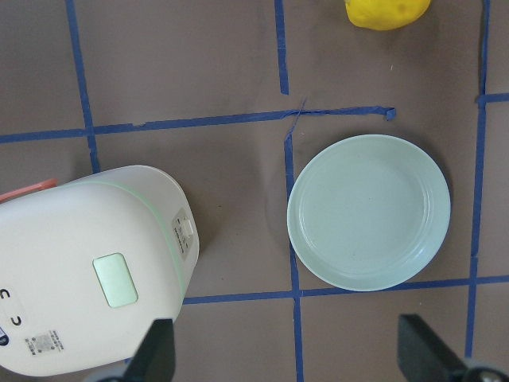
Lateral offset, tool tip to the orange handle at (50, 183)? left: 0.198 metres
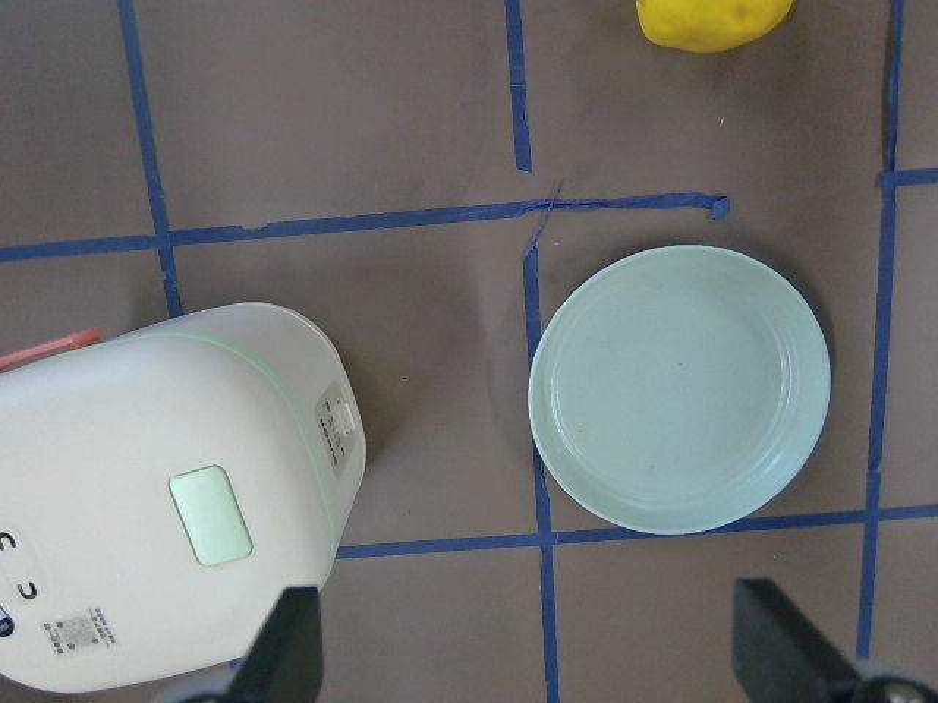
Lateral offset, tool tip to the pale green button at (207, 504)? left: 0.128 metres
